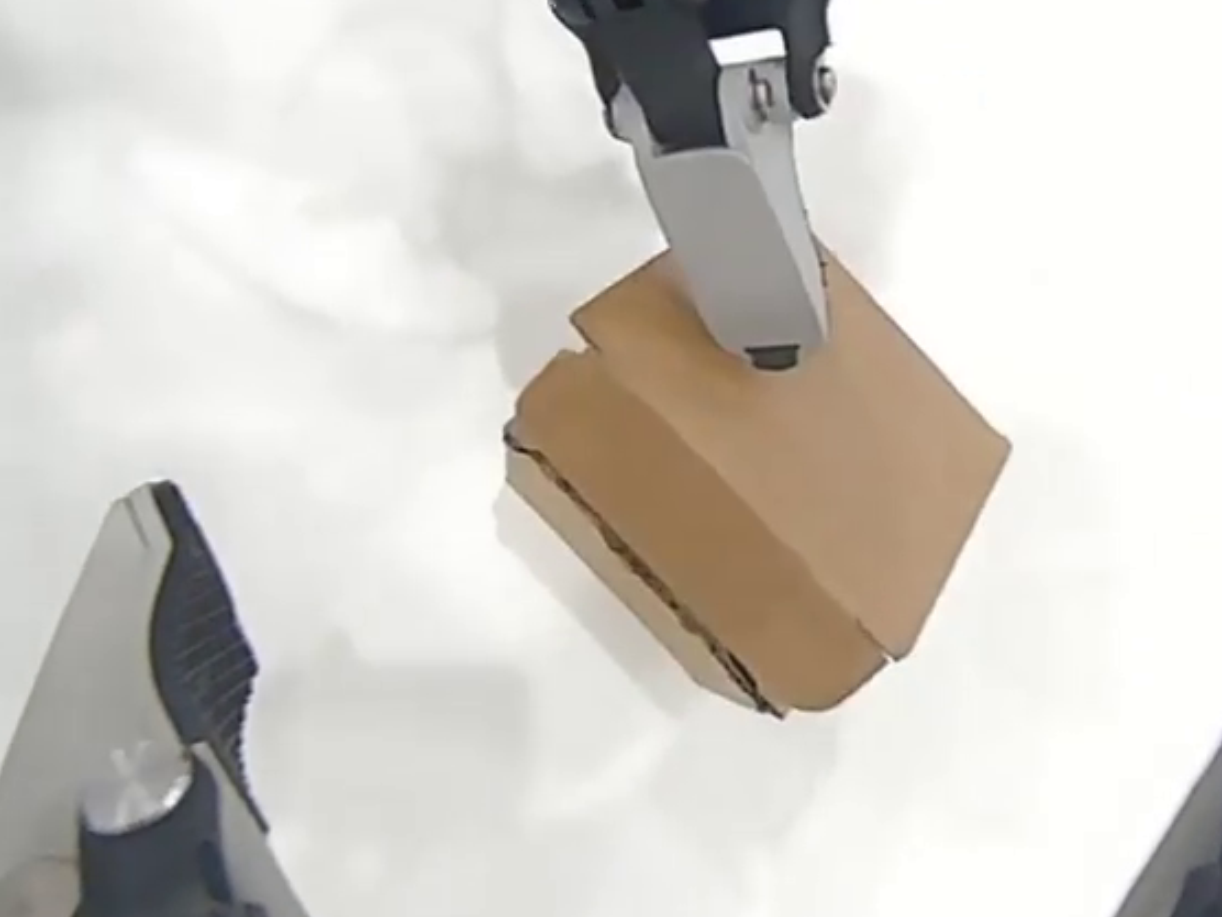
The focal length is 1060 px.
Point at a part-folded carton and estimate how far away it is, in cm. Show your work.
Position in the image: (761, 502)
Endpoints: (598, 293), (919, 634)
Apparent size = sqrt((919 - 598)^2 + (634 - 293)^2) = 468 px
Actual size ≈ 8.2 cm
Distance = focal length * actual size / apparent size = 1060 * 8.2 / 468 = 18.6 cm
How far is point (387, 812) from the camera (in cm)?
27.5
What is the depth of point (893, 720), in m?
0.303
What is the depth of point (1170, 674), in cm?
32.1
